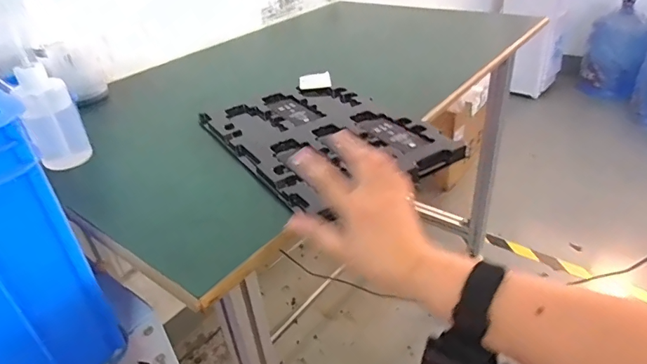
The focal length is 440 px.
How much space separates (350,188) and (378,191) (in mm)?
27

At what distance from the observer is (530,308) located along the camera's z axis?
1.043 feet

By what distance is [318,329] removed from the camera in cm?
121.6

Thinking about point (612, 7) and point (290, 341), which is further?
point (612, 7)

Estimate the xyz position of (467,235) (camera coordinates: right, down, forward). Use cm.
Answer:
(44.8, 16.5, 136.5)

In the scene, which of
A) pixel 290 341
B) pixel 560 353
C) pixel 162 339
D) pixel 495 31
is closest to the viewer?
pixel 560 353

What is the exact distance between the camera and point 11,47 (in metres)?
0.724

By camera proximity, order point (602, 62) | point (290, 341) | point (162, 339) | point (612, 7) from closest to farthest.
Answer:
point (162, 339) < point (290, 341) < point (612, 7) < point (602, 62)

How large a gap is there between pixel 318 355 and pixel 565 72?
6.558ft

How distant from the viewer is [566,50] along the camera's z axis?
216.1cm

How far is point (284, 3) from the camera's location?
1153mm

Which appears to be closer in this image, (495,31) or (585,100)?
(495,31)

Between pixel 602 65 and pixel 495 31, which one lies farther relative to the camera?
pixel 602 65

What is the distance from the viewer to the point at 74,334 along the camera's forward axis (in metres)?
0.439

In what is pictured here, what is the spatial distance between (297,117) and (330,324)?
0.771 metres

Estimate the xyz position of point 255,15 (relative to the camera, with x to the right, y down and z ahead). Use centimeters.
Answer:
(-17.0, -41.7, 110.3)

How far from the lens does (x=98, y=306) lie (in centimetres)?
44.4

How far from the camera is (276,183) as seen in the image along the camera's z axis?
1.647ft

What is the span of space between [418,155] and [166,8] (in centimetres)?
79.2

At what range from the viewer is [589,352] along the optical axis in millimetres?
296

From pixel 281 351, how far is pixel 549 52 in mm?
1917

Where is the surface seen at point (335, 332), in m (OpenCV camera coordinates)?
(0.032, 0.411, 1.200)

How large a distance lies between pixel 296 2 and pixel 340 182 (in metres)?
0.939
